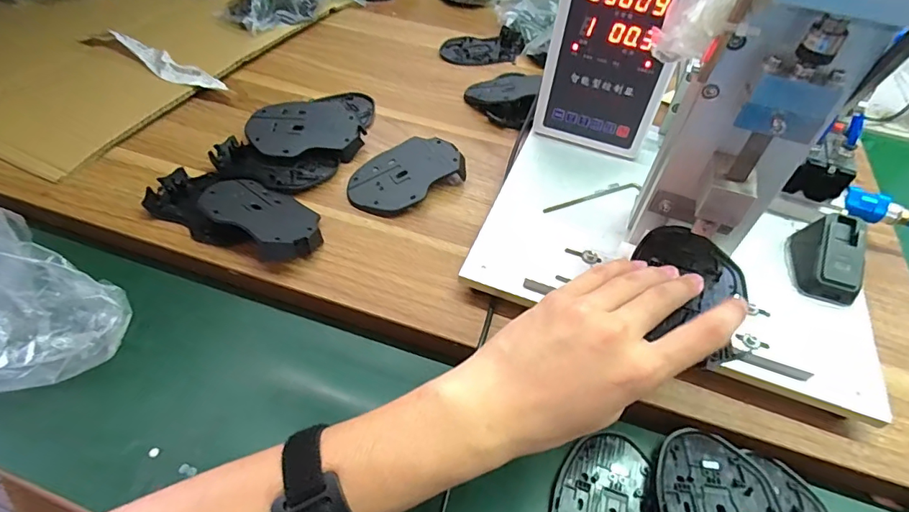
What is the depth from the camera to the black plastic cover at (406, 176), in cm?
46.9
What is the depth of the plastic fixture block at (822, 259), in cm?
38.2
